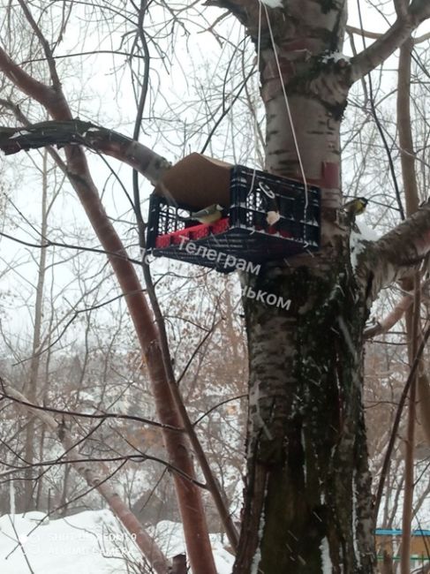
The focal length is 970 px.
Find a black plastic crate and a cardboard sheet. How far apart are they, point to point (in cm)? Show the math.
Black plastic crate: pixel (241, 223), depth ≈ 259.5 cm
Cardboard sheet: pixel (197, 182), depth ≈ 293.8 cm
Difference in the image plane ≈ 19.3 cm
Depth difference = 293.8 − 259.5 = 34.3 cm
Straight-line distance = √(difference in the image plane² + depth difference²) = √(19.3² + 34.3²) = 39.4 cm
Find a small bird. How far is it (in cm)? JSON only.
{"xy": [207, 214], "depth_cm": 278.2}
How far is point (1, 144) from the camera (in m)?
2.923
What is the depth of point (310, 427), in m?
2.502
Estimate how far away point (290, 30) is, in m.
2.820
